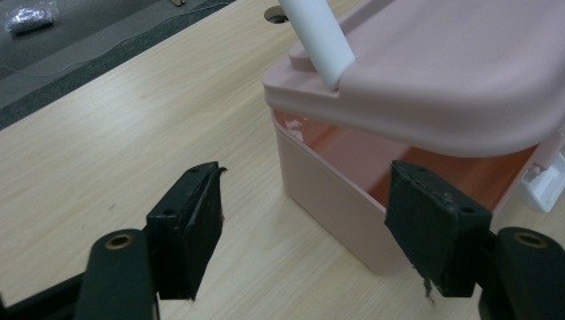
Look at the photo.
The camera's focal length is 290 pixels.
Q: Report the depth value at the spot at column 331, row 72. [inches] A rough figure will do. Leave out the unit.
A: 5
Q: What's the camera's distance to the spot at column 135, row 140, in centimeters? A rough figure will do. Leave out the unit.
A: 36
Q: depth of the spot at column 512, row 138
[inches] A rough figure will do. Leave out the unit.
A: 4
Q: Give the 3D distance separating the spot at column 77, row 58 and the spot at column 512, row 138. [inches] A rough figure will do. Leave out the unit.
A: 67
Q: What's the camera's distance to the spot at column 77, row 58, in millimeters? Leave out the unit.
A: 1359
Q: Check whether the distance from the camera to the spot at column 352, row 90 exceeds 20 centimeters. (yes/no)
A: no
